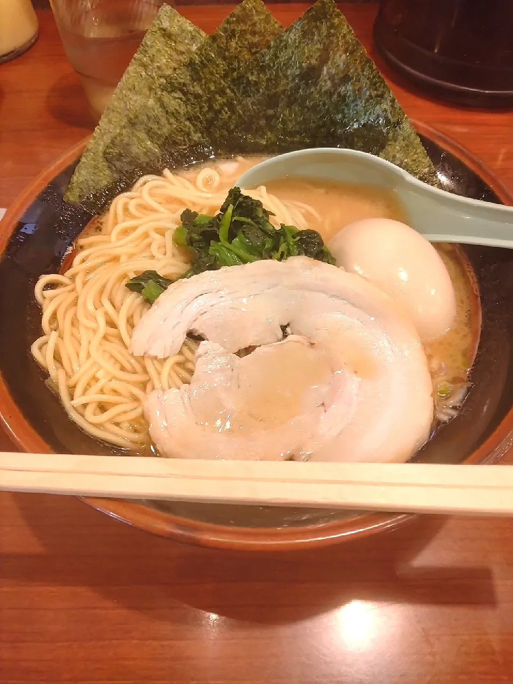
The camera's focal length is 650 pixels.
Point 461,23 has a depth from the camera of 0.286 metres.
The range from the camera to the seaweed sheet near 132,99 is 0.261 metres.
Along the camera's viewing axis, the cooked green vegetable near 233,241 is 0.247 metres out.
Of point 172,580 and the marinated soft-boiled egg, the one sitting further away is the marinated soft-boiled egg.
Relative to the camera, the chashu pork slice sits at a depth of 0.215 metres.
